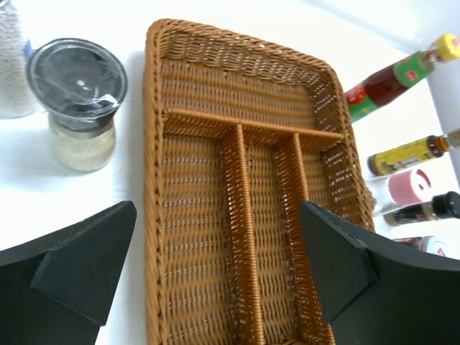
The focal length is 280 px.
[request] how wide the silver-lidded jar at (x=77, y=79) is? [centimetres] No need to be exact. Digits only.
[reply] 6
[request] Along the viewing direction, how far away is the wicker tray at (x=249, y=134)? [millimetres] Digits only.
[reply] 354
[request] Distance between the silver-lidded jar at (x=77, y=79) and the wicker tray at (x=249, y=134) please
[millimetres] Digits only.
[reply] 212
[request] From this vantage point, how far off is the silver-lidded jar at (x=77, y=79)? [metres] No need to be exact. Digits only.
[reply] 0.19
